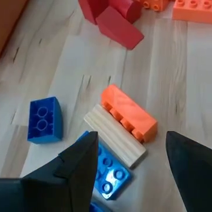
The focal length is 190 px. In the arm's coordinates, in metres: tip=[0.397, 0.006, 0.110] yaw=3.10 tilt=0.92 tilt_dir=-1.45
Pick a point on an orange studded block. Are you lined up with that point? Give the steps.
Orange studded block: at (126, 112)
Where the gripper would land if lowered vertically: (144, 177)
Offset right in the picture ~ -0.010 m
Offset up in the picture ~ 0.055 m
Picture right, in the arm's axes = (cos(yaw), sin(yaw)) = (cos(3.10), sin(3.10)) = (-0.999, 0.042)
Picture up, in the arm's axes = (-sin(yaw), cos(yaw)) = (-0.042, -0.999)
Move = offset right * picture right + offset up * picture up = -0.010 * (-0.999, 0.042) + 0.055 * (-0.042, -0.999) = (0.008, -0.055) m
New position = tip + move = (0.397, 0.006) + (0.008, -0.055) = (0.405, -0.049) m
Length of the move = sqrt(0.008**2 + (-0.055)**2) = 0.056 m
Lined up (within 0.02 m)? 0.056 >= 0.02, so no
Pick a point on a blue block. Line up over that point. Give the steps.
Blue block: at (109, 170)
Where the gripper would land if lowered vertically: (144, 177)
Offset right in the picture ~ -0.031 m
Offset up in the picture ~ 0.003 m
Picture right, in the arm's axes = (cos(yaw), sin(yaw)) = (cos(3.10), sin(3.10)) = (-0.999, 0.042)
Picture up, in the arm's axes = (-sin(yaw), cos(yaw)) = (-0.042, -0.999)
Move = offset right * picture right + offset up * picture up = -0.031 * (-0.999, 0.042) + 0.003 * (-0.042, -0.999) = (0.031, -0.004) m
New position = tip + move = (0.397, 0.006) + (0.031, -0.004) = (0.428, 0.002) m
Length of the move = sqrt(0.031**2 + (-0.004)**2) = 0.031 m
Lined up before the move (within 0.02 m)? 0.031 >= 0.02, so no
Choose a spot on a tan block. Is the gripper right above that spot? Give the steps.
Tan block: at (115, 140)
Where the gripper would land if lowered vertically: (144, 177)
Offset right in the picture ~ -0.025 m
Offset up in the picture ~ 0.033 m
Picture right, in the arm's axes = (cos(yaw), sin(yaw)) = (cos(3.10), sin(3.10)) = (-0.999, 0.042)
Picture up, in the arm's axes = (-sin(yaw), cos(yaw)) = (-0.042, -0.999)
Move = offset right * picture right + offset up * picture up = -0.025 * (-0.999, 0.042) + 0.033 * (-0.042, -0.999) = (0.024, -0.034) m
New position = tip + move = (0.397, 0.006) + (0.024, -0.034) = (0.421, -0.028) m
Length of the move = sqrt(0.024**2 + (-0.034)**2) = 0.042 m
Lined up (within 0.02 m)? 0.042 >= 0.02, so no
